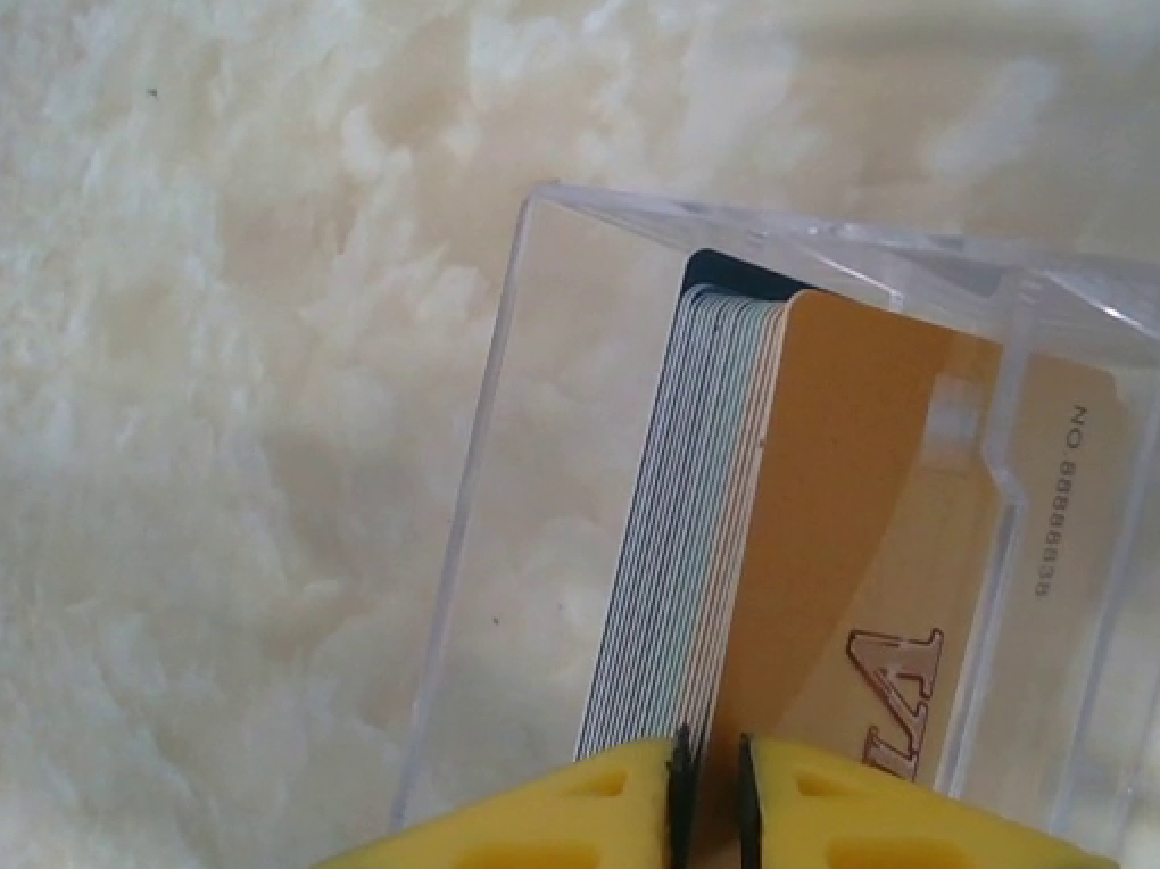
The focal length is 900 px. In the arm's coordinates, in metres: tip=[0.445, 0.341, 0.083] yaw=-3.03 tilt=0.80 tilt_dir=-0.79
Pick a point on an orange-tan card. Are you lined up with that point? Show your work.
Orange-tan card: at (858, 503)
Spot straight below the gripper: (716, 782)
Gap right in the image ≈ 0.015 m
Gap up in the image ≈ 0.028 m
Image right, in the arm's axes = (cos(yaw), sin(yaw)) = (cos(-3.03), sin(-3.03)) = (-0.994, -0.111)
Image up, in the arm's axes = (-sin(yaw), cos(yaw)) = (0.111, -0.994)
Move = gap right × image right + gap up × image up = 0.015 × (-0.994, -0.111) + 0.028 × (0.111, -0.994) = (-0.012, -0.029) m
New position = tip + move = (0.445, 0.341) + (-0.012, -0.029) = (0.433, 0.312) m
Distance to move = √((-0.012)² + (-0.029)²) = 0.031 m
Lined up (within 0.02 m)? 0.031 ≥ 0.02, so no
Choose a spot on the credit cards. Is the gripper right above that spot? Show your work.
Credit cards: at (665, 526)
Spot straight below the gripper: (716, 782)
Gap right in the image ≈ -0.002 m
Gap up in the image ≈ 0.026 m
Image right, in the arm's axes = (cos(yaw), sin(yaw)) = (cos(-3.03), sin(-3.03)) = (-0.994, -0.111)
Image up, in the arm's axes = (-sin(yaw), cos(yaw)) = (0.111, -0.994)
Move = gap right × image right + gap up × image up = -0.002 × (-0.994, -0.111) + 0.026 × (0.111, -0.994) = (0.005, -0.026) m
New position = tip + move = (0.445, 0.341) + (0.005, -0.026) = (0.450, 0.315) m
Distance to move = √(0.005² + (-0.026)²) = 0.026 m
Lined up (within 0.02 m)? 0.026 ≥ 0.02, so no
